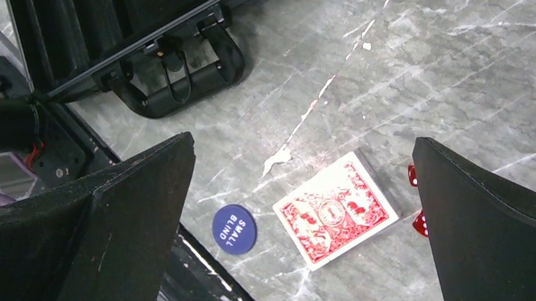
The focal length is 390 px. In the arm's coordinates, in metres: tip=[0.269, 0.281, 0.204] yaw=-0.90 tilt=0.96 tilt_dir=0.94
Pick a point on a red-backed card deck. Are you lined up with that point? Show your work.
Red-backed card deck: pixel (335, 209)
Going straight down, the gripper lands at: (392, 125)
Gap right in the picture ≈ -0.045 m
Gap up in the picture ≈ -0.070 m
Picture right, in the arm's axes = (cos(yaw), sin(yaw)) = (cos(-0.90), sin(-0.90)) = (0.622, -0.783)
Picture up, in the arm's axes = (-sin(yaw), cos(yaw)) = (0.783, 0.622)
Move = gap right × picture right + gap up × picture up = -0.045 × (0.622, -0.783) + (-0.070) × (0.783, 0.622) = (-0.083, -0.008) m
New position = tip + move = (0.269, 0.281) + (-0.083, -0.008) = (0.186, 0.273) m
Distance to move = √((-0.083)² + (-0.008)²) = 0.083 m
Lined up (within 0.02 m)? 0.083 ≥ 0.02, so no
